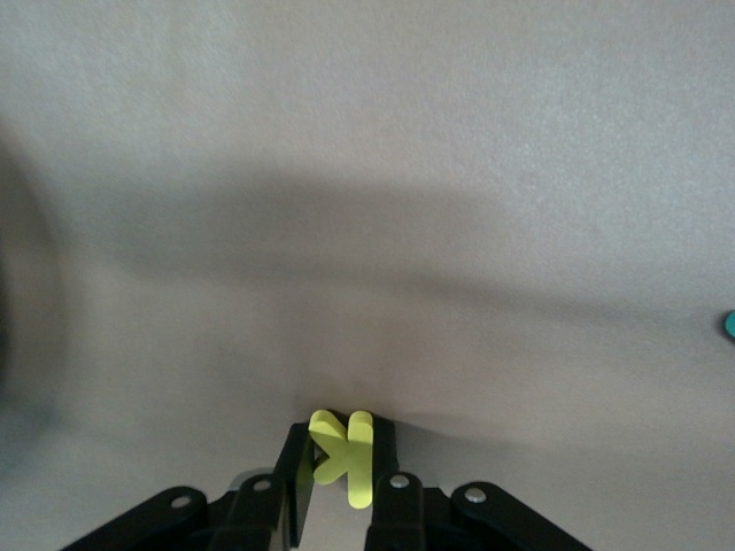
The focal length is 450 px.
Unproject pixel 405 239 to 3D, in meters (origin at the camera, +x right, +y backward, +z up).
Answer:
(0.011, -0.141, 0.013)

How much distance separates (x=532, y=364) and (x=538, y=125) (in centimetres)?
7.5

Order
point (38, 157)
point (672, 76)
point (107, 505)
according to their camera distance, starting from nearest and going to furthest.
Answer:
point (672, 76) < point (38, 157) < point (107, 505)

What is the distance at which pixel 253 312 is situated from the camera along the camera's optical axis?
15.1 centimetres

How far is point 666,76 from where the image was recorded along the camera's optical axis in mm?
123

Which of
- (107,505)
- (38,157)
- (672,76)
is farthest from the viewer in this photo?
(107,505)

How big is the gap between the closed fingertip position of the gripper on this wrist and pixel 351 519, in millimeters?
28

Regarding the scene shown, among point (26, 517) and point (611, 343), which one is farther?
point (26, 517)

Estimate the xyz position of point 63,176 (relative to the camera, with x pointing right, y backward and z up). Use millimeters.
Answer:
(-102, -146, 35)

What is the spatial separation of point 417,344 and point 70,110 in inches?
5.32

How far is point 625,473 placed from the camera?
15.1 centimetres

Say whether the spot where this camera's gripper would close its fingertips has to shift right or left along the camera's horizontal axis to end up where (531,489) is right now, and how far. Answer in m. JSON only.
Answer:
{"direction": "right", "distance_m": 0.067}

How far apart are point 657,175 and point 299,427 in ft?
0.459

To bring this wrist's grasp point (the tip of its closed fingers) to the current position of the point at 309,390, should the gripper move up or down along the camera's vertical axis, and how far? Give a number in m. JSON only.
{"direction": "up", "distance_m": 0.024}

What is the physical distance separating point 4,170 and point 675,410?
0.237 m

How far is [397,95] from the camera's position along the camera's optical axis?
131 mm

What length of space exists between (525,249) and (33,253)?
16.6cm

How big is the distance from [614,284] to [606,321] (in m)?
0.012

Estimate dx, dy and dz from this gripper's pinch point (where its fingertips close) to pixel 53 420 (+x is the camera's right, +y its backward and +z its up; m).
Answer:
(-0.111, -0.004, 0.009)

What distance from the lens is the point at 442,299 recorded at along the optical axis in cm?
14.4

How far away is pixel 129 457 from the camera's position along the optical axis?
0.169m

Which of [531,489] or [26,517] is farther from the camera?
[26,517]

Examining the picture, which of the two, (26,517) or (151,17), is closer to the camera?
(151,17)

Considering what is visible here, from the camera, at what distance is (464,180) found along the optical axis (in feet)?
0.443

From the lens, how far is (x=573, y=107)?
12.7 centimetres

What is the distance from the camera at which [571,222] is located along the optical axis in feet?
0.442

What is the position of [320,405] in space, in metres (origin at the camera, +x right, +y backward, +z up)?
(-0.018, -0.157, -0.044)
